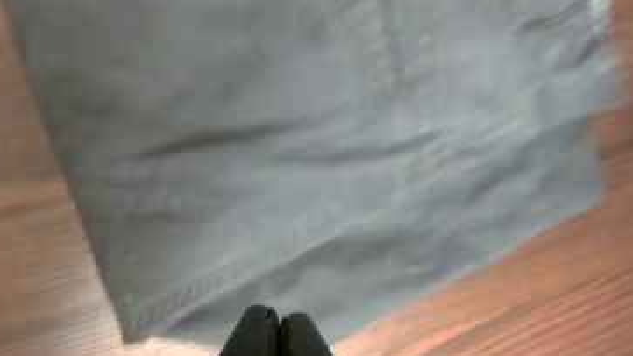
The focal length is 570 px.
the depth at the point at (265,146) in inches? Roughly is fine.
~11 inches

Looking at this photo, what's the depth of the point at (348,234) in inches? Roughly is fine.
~12 inches

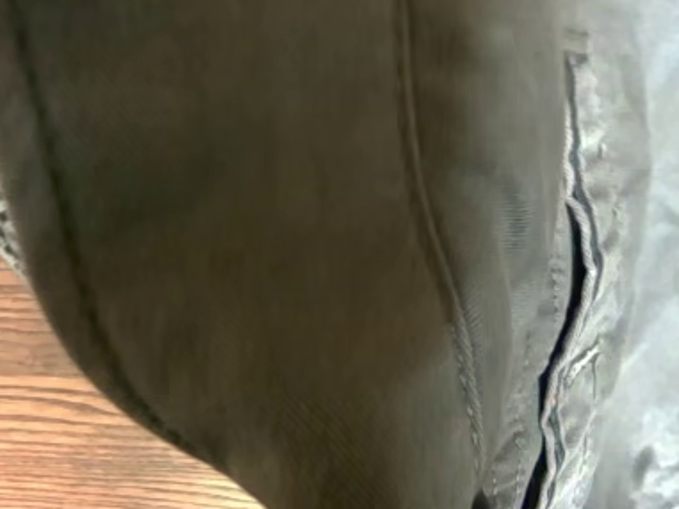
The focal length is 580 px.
the depth at the point at (565,237) in inches? Roughly is fine.
~8 inches

Looking at this photo, what's the depth of the point at (414,445) in inches? Roughly is fine.
~3 inches

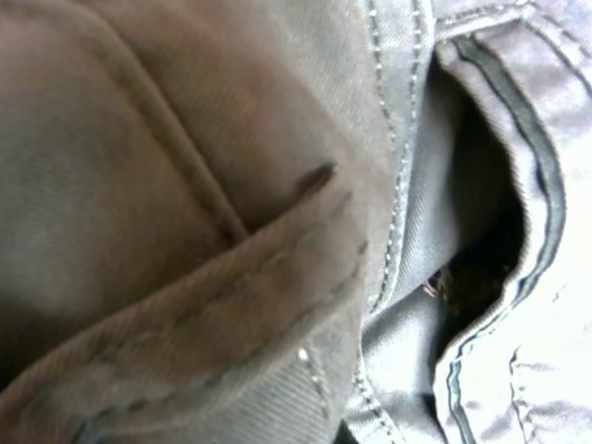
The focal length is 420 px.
the depth at the point at (551,364) in inches? Roughly is fine.
~6 inches

Looking at this photo, what's the depth of the point at (496,269) in inches? Roughly is fine.
~5 inches

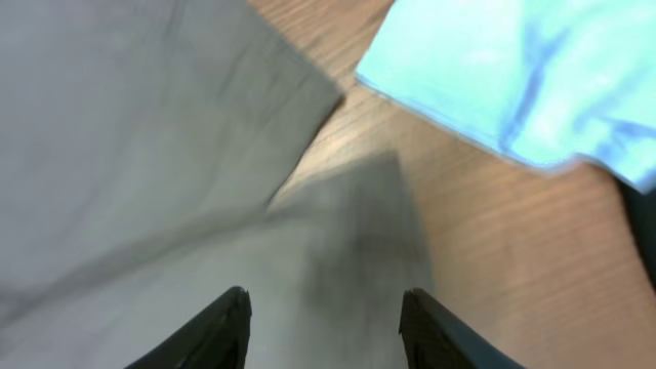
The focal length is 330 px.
the depth at the point at (237,277) in inches? Roughly is fine.
~9 inches

Looking at this photo, what's the depth of the point at (110,303) in inches? Roughly is fine.
~9 inches

